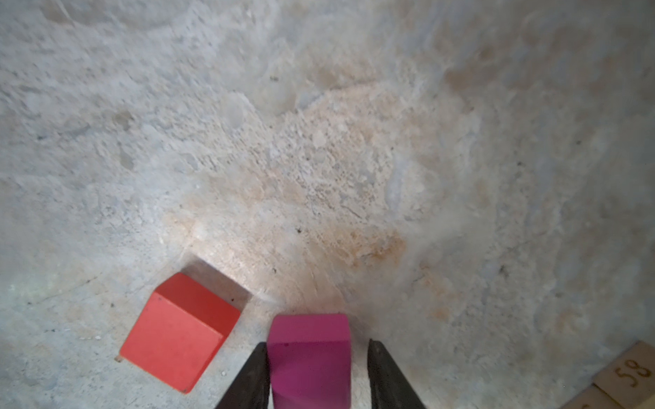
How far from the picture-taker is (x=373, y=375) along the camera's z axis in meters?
0.08

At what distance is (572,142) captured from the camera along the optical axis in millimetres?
86

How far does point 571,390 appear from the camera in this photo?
0.10 meters

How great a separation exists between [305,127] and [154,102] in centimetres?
5.2

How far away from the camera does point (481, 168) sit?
8.7 centimetres

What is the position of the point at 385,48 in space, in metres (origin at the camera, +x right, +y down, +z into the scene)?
(0.019, -0.047, 0.081)

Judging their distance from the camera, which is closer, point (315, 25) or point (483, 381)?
point (315, 25)

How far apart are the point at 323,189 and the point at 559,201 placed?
0.09 m

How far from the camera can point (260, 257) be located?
0.297 feet

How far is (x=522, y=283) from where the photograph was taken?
0.09 meters

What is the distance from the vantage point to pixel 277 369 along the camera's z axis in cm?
8.1

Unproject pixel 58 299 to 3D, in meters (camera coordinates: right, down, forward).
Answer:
(-0.113, 0.037, 0.092)

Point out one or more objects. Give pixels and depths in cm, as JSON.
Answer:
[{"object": "magenta cube", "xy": [309, 362], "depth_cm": 8.1}, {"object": "counter", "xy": [321, 141], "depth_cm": 8.5}]

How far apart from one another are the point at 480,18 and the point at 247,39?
7.4 centimetres

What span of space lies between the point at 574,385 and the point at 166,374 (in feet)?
0.56

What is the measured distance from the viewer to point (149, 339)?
79 mm
